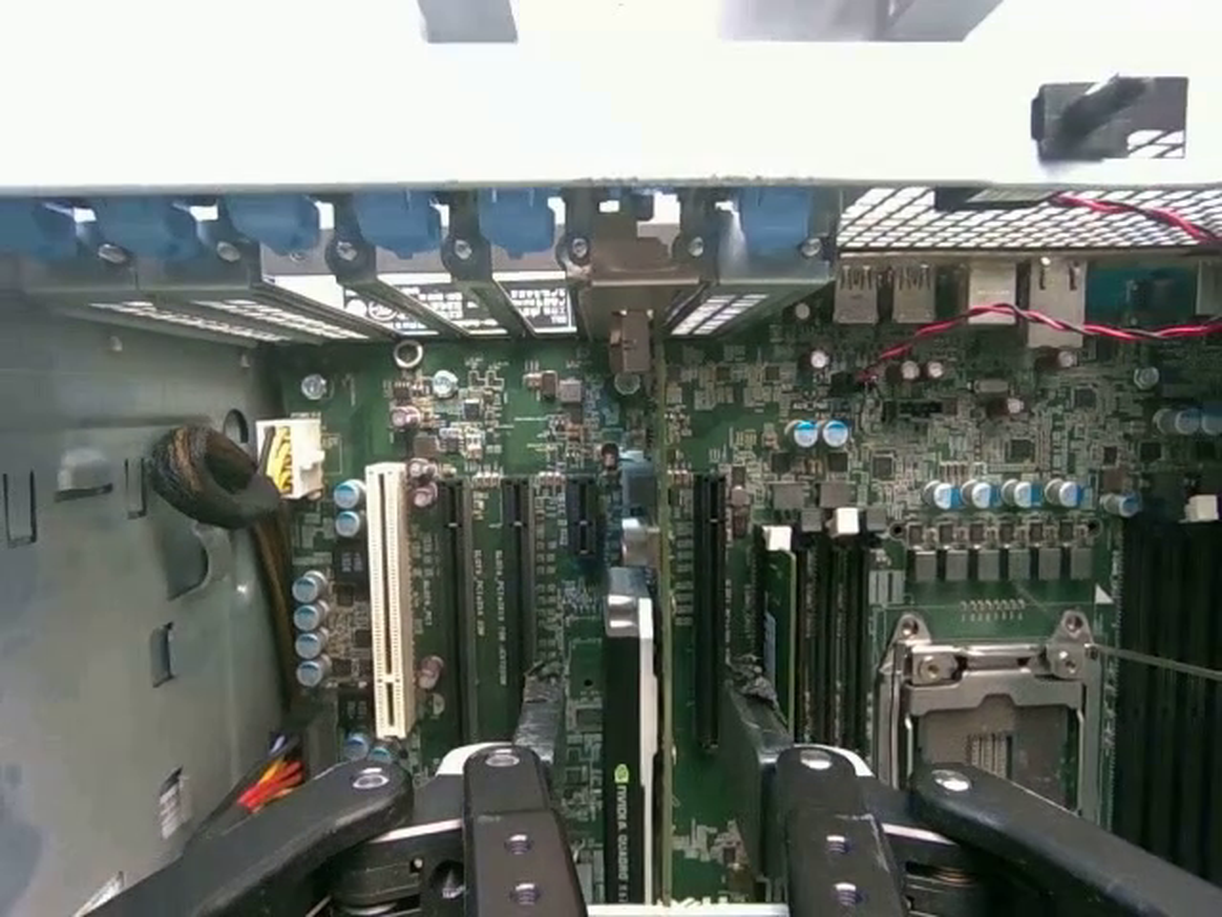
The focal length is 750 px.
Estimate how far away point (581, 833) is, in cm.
25.2
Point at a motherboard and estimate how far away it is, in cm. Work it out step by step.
Pixel: (842, 524)
Opposite edges: (297, 622), (1123, 566)
Apparent size = √((1123 − 297)² + (622 − 566)²) = 828 px
True size ≈ 27.2 cm
Depth = focal length × true size / apparent size = 750 × 27.2 / 828 = 24.6 cm
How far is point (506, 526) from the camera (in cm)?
24.1
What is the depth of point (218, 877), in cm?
7.6
